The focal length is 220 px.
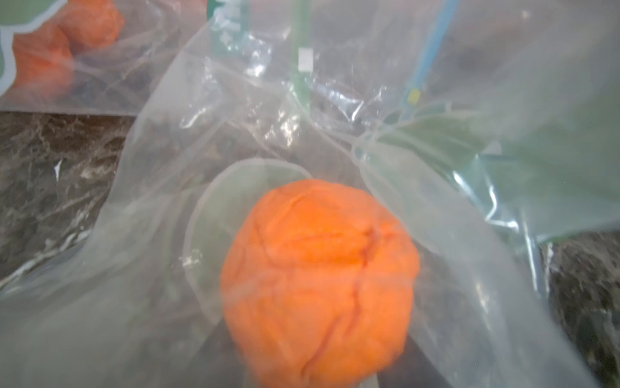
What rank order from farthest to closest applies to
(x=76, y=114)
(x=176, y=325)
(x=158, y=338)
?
(x=76, y=114)
(x=176, y=325)
(x=158, y=338)

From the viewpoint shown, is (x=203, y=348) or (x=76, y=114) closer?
(x=203, y=348)

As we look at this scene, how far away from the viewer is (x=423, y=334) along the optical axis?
78 mm

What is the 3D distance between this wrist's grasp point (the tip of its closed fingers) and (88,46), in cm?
29.8

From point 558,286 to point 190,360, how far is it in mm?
239

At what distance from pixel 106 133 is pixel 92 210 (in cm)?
6.6

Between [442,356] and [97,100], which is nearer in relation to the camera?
[442,356]

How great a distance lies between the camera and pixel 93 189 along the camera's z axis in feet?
0.52

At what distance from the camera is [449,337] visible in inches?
6.47

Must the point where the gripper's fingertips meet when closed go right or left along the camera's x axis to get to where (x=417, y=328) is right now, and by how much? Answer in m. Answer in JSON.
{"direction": "right", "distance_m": 0.042}

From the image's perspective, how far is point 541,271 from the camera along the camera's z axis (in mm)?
161

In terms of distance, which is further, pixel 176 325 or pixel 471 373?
pixel 176 325

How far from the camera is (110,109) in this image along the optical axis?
190 millimetres

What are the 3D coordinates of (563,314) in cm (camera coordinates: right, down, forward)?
(17.6, 7.8, 14.9)

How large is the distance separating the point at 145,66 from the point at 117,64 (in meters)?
0.03

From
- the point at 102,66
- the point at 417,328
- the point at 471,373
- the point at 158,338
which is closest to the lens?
the point at 471,373

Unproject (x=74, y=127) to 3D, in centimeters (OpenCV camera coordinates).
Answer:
(-19.3, -5.0, 17.9)

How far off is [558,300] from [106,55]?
427 millimetres

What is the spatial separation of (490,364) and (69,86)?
0.41 metres

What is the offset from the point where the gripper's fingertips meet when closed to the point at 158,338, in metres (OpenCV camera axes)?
(-0.097, 0.038, 0.046)

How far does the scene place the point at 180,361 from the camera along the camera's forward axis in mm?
71

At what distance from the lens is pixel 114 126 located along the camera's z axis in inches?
7.22

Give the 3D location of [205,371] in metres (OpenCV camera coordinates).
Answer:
(-0.039, 0.065, 0.084)

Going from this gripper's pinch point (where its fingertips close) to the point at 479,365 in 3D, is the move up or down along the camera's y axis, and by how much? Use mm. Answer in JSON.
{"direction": "down", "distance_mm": 68}

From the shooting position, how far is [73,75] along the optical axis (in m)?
0.20

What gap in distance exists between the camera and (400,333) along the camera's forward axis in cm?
6.5

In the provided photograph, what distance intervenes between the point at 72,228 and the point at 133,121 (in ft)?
0.29
